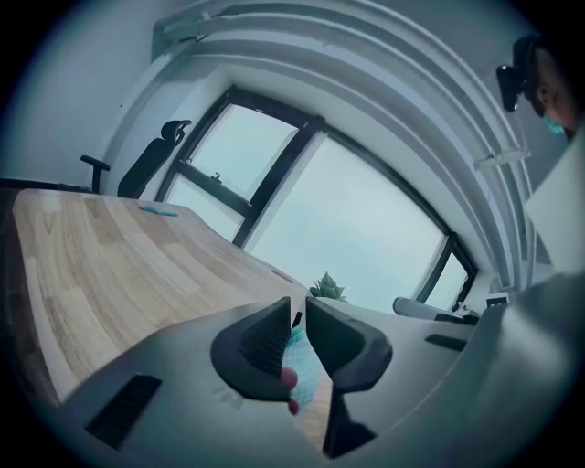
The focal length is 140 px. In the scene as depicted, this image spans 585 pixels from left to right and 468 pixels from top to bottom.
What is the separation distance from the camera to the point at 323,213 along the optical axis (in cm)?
101.1

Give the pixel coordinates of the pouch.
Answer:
(305, 366)

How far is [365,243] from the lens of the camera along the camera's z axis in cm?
101.6

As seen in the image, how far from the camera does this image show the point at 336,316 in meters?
0.071

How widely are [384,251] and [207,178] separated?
1560 millimetres

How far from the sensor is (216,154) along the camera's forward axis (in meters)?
0.981

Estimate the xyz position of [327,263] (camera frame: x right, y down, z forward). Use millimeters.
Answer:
(251, 243, 1031)

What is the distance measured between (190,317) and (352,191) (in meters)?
1.128

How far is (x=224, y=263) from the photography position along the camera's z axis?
1.497 ft

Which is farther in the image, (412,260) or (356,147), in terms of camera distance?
(412,260)

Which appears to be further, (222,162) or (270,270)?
(222,162)

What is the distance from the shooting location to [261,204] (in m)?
0.919

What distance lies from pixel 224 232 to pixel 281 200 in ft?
1.646

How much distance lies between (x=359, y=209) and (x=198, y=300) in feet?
3.561

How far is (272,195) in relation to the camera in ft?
3.057

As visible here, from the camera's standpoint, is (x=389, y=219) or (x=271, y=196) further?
(x=389, y=219)

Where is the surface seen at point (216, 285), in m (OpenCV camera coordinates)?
(-0.216, 0.147, 0.334)

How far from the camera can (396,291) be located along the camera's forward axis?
40.72 inches
